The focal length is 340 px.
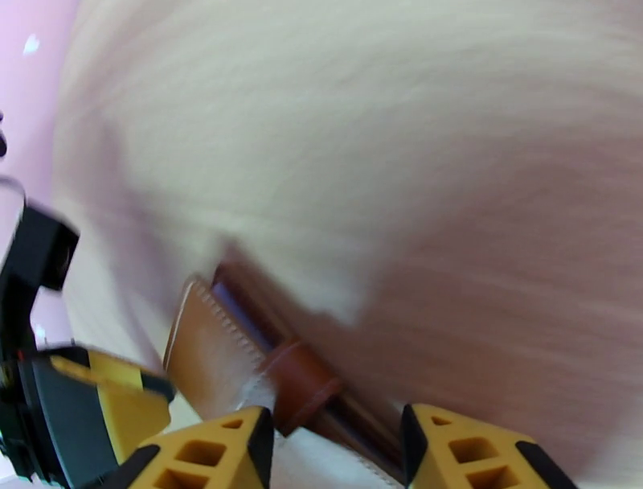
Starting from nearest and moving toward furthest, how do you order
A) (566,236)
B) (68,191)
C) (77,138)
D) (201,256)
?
1. (566,236)
2. (201,256)
3. (77,138)
4. (68,191)

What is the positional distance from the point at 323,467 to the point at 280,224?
9.9cm

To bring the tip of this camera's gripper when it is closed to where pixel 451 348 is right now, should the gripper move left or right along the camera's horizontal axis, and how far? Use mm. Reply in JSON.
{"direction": "right", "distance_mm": 28}

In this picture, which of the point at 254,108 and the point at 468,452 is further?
the point at 254,108

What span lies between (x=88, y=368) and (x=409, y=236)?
0.670ft

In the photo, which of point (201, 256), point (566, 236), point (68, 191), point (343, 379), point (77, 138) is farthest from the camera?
point (68, 191)

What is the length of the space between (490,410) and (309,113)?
98 millimetres

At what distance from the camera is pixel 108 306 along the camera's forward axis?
9.42 inches

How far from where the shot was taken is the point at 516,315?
7.0cm

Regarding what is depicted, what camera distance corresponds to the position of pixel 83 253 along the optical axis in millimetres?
269

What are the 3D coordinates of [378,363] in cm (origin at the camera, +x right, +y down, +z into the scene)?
(1.3, 3.2, 9.4)

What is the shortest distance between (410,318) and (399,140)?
0.149ft

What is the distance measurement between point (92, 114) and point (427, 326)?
29.4 centimetres

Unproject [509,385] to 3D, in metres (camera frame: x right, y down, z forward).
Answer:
(0.045, 0.034, 0.073)

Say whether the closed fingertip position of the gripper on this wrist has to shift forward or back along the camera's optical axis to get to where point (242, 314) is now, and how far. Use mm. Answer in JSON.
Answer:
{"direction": "forward", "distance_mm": 24}

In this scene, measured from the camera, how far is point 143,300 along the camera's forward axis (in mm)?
184

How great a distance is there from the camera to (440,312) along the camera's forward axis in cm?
8.1

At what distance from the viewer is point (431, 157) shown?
0.246 ft

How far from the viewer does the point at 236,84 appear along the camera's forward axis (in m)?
0.106

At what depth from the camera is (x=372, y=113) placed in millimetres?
81

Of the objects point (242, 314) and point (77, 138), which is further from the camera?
point (77, 138)

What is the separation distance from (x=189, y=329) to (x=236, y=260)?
3.9cm

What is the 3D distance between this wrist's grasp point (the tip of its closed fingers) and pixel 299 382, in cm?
1.7

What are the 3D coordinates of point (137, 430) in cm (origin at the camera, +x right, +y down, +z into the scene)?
(-8.4, 7.6, 11.0)

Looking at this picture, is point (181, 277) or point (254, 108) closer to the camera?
point (254, 108)

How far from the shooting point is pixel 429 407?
83 millimetres

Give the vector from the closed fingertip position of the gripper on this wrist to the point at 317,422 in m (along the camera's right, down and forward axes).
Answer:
(-0.007, 0.008, 0.013)
